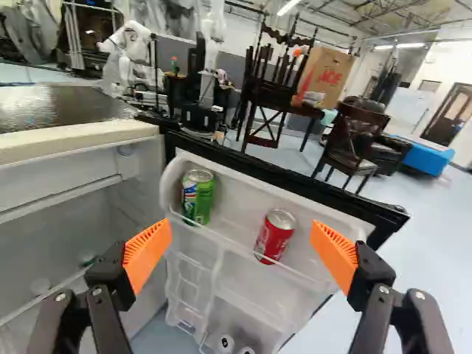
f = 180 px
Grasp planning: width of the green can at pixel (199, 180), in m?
Just about 0.057 m.
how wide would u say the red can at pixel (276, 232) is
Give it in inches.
It's about 2.0 in across.
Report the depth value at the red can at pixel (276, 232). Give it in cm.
29.8 cm, roughly.
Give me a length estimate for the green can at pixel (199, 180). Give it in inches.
I'd guess 4.4 in.
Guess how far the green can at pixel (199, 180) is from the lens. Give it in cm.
Estimated at 33.1 cm.
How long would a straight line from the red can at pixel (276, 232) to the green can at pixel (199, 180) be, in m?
About 0.168 m.
